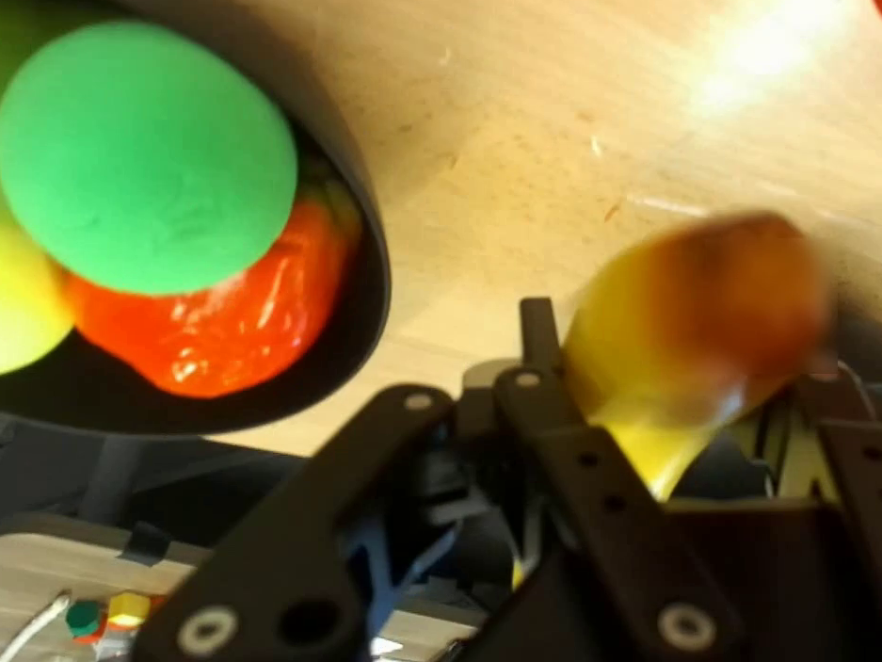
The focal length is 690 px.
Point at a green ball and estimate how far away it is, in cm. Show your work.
Position in the image: (146, 142)
Endpoints: (61, 264), (221, 60)
Span in the image = √((221 - 61)² + (264 - 60)²) = 259 px
Actual span ≈ 5.4 cm
Depth = focal length · actual span / span in the image = 690 · 5.4 / 259 = 14.4 cm
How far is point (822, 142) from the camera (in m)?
0.257
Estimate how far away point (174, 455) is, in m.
1.291
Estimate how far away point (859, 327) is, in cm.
30.8
